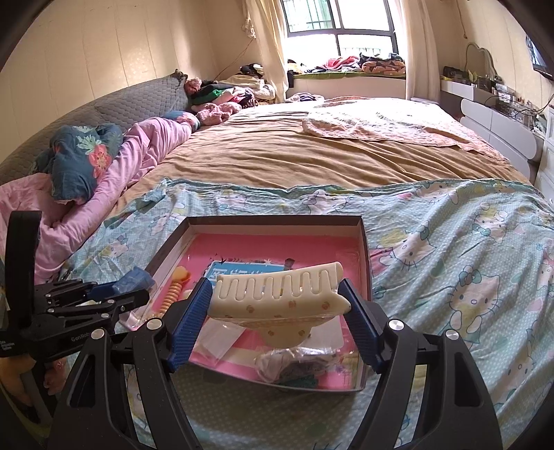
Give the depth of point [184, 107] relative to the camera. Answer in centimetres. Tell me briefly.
Point [184, 107] sits about 169.7 cm away.
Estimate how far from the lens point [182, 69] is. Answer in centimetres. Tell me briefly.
That's 175.7 cm.
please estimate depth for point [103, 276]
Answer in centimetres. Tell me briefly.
Approximately 33.5 cm.
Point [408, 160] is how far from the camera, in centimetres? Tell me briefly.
Around 44.1 cm.
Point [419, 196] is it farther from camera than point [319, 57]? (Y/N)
N.
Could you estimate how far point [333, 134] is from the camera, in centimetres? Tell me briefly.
Maybe 65.2 cm.
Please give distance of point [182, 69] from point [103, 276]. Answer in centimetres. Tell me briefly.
248.5 cm
